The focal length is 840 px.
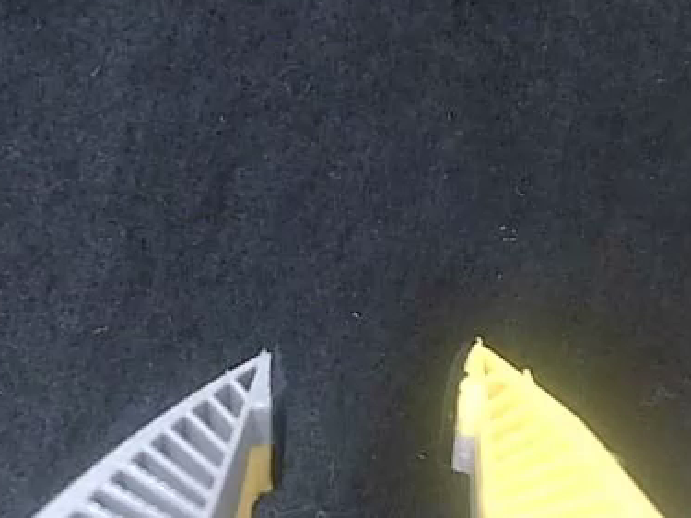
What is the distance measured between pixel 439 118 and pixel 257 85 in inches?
1.51

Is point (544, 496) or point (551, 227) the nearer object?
point (544, 496)

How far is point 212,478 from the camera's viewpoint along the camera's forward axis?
10.1cm

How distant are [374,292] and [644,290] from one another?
2.14 inches

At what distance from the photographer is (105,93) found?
175 millimetres

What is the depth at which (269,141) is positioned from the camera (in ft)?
0.567

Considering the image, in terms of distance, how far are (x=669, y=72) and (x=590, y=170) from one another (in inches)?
1.04

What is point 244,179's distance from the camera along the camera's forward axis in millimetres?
172

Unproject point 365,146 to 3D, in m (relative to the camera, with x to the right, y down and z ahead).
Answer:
(0.004, -0.023, 0.172)

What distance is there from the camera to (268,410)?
11.8 centimetres

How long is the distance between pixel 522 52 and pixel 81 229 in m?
0.098

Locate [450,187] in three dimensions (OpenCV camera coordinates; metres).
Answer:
(0.022, -0.015, 0.171)

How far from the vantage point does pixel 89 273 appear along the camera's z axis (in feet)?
0.560

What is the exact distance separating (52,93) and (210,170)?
0.120 feet

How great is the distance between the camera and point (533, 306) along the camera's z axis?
168mm

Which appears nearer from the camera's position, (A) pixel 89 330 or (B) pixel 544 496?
(B) pixel 544 496

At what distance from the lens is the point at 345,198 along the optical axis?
0.171 meters

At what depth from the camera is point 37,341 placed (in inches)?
6.68

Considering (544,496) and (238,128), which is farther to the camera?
(238,128)

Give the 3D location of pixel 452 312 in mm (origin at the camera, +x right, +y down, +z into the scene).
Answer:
(22, 11, 168)

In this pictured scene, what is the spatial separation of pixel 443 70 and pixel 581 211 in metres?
0.041
